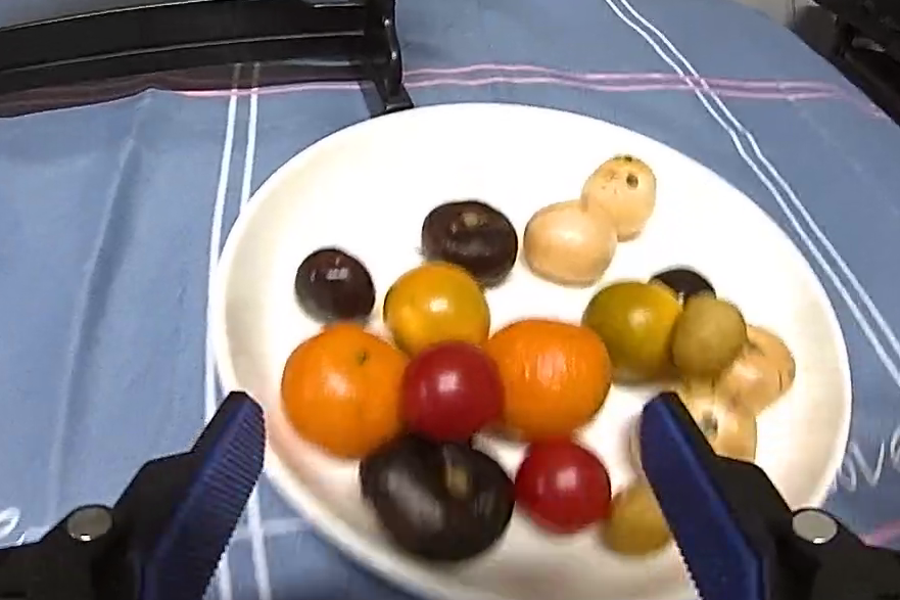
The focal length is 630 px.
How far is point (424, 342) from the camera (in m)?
0.211
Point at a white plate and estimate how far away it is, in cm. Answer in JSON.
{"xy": [361, 191], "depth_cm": 28.4}
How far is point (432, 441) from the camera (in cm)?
17.6
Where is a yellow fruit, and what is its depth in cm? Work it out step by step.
Position in the image: (633, 316)
Opposite edges: (617, 379), (639, 282)
Size in the image = √((639 - 617)² + (379 - 282)²) = 99 px
Physical size ≈ 3.7 cm
Depth = focal length · physical size / size in the image = 630 · 3.7 / 99 = 23.5 cm
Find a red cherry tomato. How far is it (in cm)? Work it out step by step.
Position in the image: (452, 385)
Opposite edges: (401, 391), (502, 391)
Size in the image = 502 - 401 = 101 px
Physical size ≈ 2.9 cm
Depth = focal length · physical size / size in the image = 630 · 2.9 / 101 = 18.1 cm
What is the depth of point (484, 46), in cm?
42.6
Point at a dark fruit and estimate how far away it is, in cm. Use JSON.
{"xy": [440, 501], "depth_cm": 16.2}
